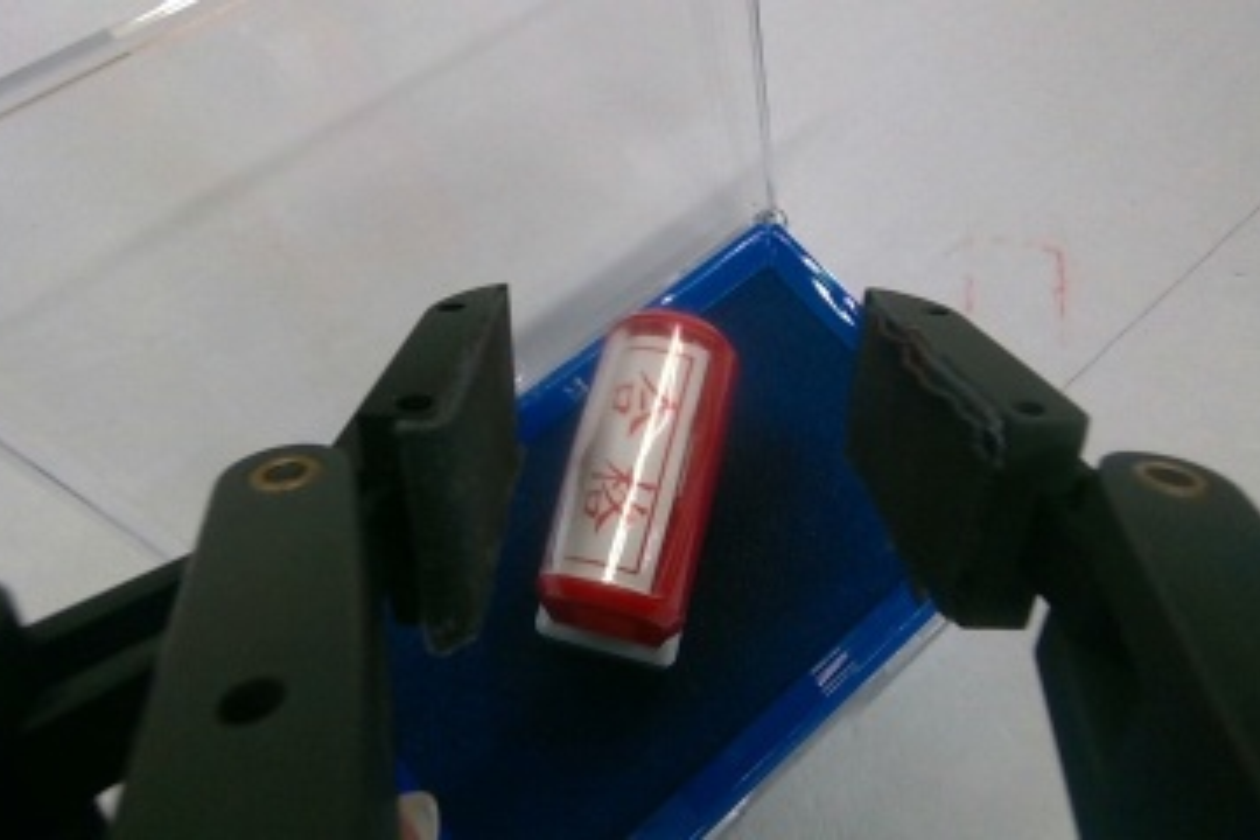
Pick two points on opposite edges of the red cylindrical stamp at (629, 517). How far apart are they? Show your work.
True span ≈ 5.5 cm
Edge pixels: (600, 649), (676, 314)
Apparent span = sqrt((676 - 600)^2 + (649 - 314)^2) = 344 px
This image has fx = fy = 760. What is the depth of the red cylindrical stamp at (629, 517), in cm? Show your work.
Distance = focal length * true span / apparent span = 760 * 5.5 / 344 = 12.2 cm
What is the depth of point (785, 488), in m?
0.15
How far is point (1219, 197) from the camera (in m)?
0.19
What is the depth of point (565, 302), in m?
0.18
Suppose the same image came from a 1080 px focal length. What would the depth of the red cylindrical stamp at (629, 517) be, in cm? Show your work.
Distance = focal length * true span / apparent span = 1080 * 5.5 / 344 = 17.3 cm
